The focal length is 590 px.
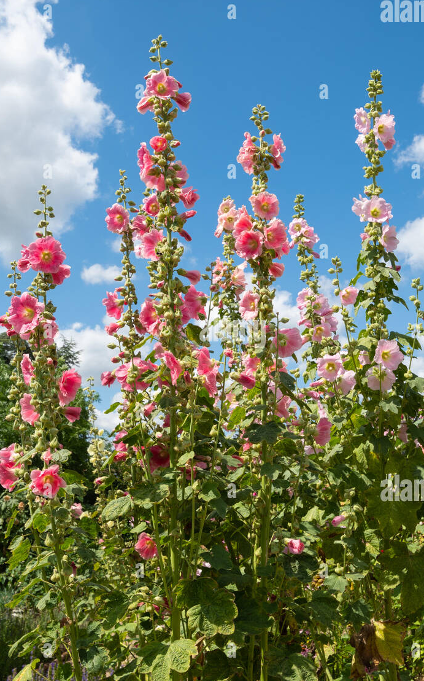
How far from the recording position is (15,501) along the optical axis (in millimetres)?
3024

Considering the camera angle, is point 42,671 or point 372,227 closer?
point 372,227

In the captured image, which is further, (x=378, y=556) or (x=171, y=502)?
(x=378, y=556)

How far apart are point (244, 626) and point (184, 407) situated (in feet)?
2.46

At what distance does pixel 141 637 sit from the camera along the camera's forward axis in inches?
89.6

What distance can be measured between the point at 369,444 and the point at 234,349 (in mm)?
731

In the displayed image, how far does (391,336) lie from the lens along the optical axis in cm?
265

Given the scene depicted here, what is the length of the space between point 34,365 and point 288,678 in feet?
4.69

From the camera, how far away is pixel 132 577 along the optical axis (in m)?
2.57

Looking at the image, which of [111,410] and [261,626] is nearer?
[261,626]

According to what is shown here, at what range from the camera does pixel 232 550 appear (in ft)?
8.31

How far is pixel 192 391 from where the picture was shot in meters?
2.07

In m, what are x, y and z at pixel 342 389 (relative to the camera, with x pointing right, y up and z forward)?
(0.59, -0.22, 2.65)

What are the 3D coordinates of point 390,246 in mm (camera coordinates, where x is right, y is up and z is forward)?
(841, 442, 2770)

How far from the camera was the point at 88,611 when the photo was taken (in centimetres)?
260

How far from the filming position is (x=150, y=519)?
7.45 feet

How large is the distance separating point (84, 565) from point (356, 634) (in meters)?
1.13

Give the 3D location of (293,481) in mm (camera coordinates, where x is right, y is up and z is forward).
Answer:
(325, -562, 2324)

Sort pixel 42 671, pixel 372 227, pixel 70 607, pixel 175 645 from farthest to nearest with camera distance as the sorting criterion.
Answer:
pixel 42 671 → pixel 372 227 → pixel 70 607 → pixel 175 645

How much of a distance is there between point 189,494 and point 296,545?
0.68 m

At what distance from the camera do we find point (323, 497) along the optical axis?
2.70 meters

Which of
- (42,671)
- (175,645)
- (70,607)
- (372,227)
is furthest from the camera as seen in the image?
(42,671)

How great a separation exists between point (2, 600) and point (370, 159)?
7.02 meters
